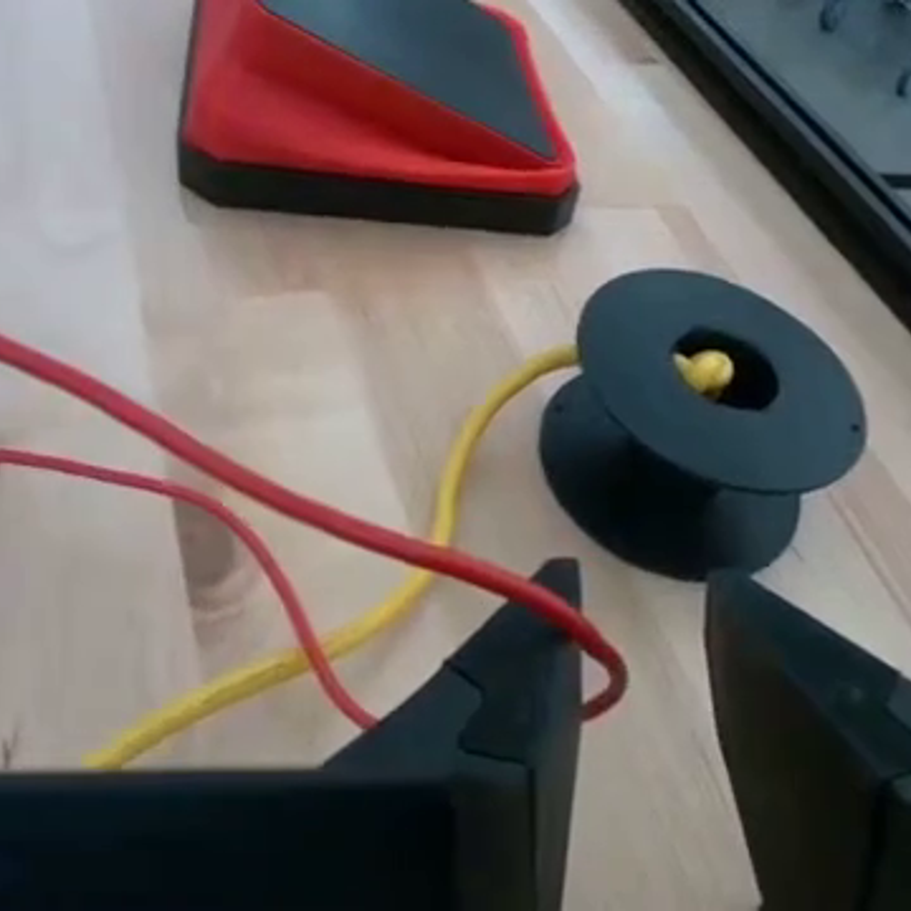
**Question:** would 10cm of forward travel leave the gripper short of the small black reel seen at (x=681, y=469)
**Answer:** no

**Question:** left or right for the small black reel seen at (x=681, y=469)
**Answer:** right

